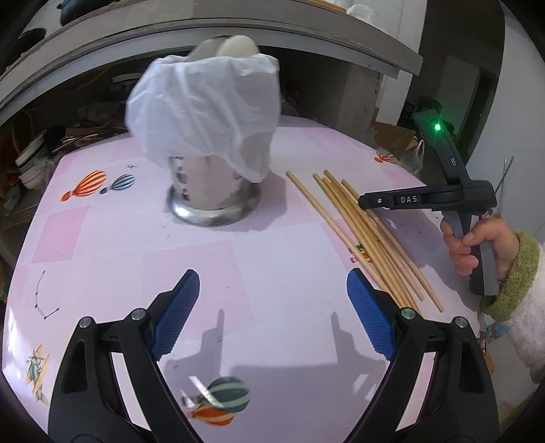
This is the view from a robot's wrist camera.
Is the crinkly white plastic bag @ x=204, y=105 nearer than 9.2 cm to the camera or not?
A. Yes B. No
B. No
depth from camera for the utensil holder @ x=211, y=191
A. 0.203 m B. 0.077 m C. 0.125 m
A. 0.203 m
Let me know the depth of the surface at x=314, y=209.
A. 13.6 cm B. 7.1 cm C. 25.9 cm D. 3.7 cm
C. 25.9 cm
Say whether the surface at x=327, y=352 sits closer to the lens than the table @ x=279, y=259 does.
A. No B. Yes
B. Yes
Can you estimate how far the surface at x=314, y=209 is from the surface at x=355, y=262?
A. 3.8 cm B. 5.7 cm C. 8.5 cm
C. 8.5 cm
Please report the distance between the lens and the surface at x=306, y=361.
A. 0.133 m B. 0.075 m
A. 0.133 m
